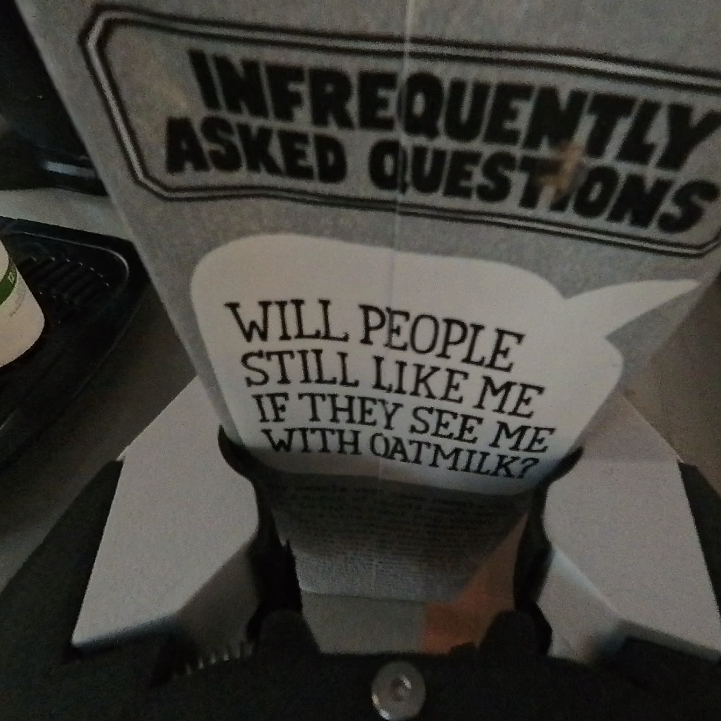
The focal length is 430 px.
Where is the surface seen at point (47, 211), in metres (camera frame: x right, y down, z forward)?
(-0.237, -0.111, 0.369)

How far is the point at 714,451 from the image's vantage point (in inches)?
55.13

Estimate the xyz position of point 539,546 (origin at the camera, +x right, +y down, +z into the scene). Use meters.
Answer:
(0.029, 0.031, 0.066)

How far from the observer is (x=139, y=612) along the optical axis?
0.202 feet

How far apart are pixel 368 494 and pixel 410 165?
70 millimetres

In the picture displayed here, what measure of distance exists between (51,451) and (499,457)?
0.24 metres

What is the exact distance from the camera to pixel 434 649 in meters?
0.18

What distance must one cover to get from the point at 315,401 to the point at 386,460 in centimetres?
2.0

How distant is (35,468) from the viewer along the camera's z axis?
0.760 feet

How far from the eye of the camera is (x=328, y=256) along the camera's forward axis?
57mm

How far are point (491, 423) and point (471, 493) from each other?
0.077 feet

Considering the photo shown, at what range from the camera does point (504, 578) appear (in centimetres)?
20.0

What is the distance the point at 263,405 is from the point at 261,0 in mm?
57

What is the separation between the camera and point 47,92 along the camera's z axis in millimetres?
451

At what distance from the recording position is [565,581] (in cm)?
6.1

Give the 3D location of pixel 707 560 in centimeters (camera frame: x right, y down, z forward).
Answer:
(5.4, 3.1, 6.0)

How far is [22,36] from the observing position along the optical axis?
445mm

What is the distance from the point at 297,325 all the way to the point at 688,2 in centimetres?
5.3
